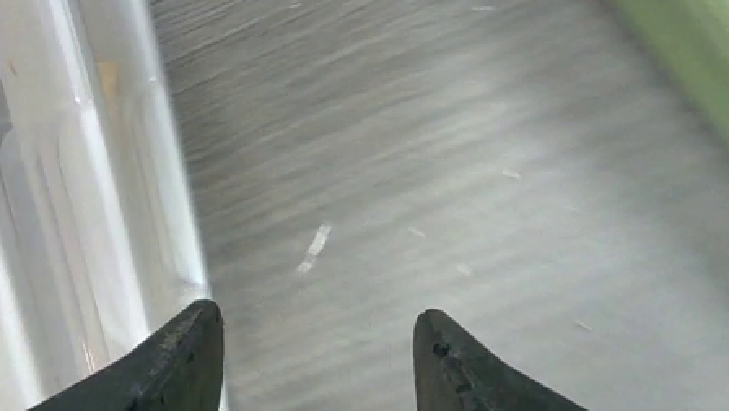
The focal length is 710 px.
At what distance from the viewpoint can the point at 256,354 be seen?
300 millimetres

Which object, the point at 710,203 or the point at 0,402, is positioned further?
the point at 710,203

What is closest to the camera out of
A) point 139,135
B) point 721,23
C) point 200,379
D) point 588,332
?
point 200,379

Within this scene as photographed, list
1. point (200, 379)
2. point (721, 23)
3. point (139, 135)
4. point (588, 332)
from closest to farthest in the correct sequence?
1. point (200, 379)
2. point (721, 23)
3. point (139, 135)
4. point (588, 332)

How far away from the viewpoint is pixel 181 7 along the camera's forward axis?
26.6 cm

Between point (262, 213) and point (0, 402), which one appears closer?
point (0, 402)

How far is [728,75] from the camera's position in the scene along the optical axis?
16.3 centimetres

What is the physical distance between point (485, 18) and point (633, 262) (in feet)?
0.368

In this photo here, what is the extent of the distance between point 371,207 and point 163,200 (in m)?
0.083

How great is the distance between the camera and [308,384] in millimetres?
302

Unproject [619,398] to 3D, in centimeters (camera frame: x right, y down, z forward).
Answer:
(10.7, 8.2, 29.8)

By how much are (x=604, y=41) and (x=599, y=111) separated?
1.00 inches

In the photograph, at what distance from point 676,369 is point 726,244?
2.19 inches

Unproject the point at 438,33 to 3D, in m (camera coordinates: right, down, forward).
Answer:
(0.027, -0.064, 0.265)

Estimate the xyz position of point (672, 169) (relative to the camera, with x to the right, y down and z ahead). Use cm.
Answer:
(11.7, -1.3, 27.4)

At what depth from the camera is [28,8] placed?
0.188 metres

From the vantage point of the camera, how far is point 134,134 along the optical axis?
266mm

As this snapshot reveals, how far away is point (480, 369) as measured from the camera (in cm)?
10.1

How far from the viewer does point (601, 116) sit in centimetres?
27.0

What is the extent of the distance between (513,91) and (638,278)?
0.298 feet

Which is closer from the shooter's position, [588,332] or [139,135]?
[139,135]

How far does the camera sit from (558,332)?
292 mm

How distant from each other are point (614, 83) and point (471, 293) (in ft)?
0.319
